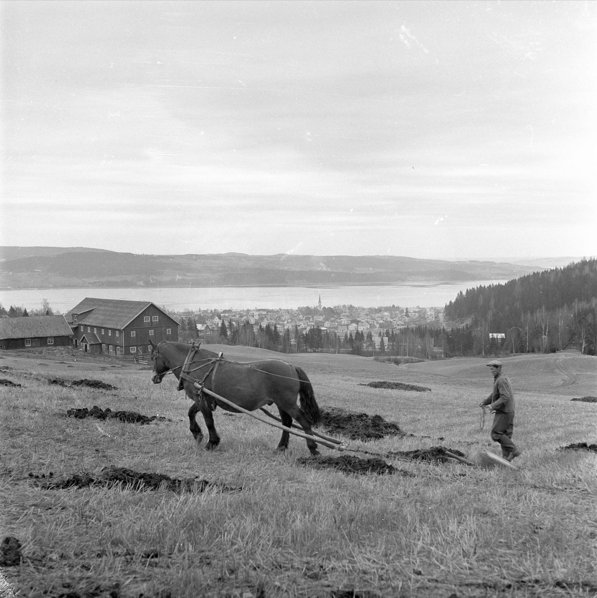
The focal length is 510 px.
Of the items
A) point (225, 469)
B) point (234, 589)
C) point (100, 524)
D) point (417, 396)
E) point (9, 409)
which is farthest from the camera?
point (417, 396)

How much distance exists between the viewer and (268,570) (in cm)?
442

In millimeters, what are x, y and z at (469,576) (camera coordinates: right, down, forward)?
(1496, 2431, 4469)

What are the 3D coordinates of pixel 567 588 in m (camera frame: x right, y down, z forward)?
(2.28, 2.45, 4.32)

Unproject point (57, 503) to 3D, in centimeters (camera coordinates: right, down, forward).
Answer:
(-280, 237, 591)

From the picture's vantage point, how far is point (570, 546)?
5.25 meters

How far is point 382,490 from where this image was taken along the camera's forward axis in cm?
759

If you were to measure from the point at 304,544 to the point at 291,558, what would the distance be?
32 centimetres

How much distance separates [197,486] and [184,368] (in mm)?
4626

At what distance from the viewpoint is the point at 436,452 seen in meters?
11.4

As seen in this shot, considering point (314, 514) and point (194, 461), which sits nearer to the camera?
point (314, 514)

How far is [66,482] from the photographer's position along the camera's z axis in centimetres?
686

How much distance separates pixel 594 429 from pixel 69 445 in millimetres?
17711

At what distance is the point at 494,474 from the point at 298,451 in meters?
4.05

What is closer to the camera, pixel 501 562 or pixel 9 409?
pixel 501 562

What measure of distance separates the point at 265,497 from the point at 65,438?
17.2 ft

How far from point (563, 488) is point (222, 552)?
6.09m

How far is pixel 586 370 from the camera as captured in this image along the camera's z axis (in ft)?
212

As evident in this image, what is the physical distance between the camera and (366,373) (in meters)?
56.5

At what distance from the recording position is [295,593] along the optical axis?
13.3 feet

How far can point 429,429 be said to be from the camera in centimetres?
1908

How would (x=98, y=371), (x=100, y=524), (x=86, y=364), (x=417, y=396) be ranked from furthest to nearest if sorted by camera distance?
(x=86, y=364)
(x=98, y=371)
(x=417, y=396)
(x=100, y=524)

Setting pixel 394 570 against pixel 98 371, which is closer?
pixel 394 570
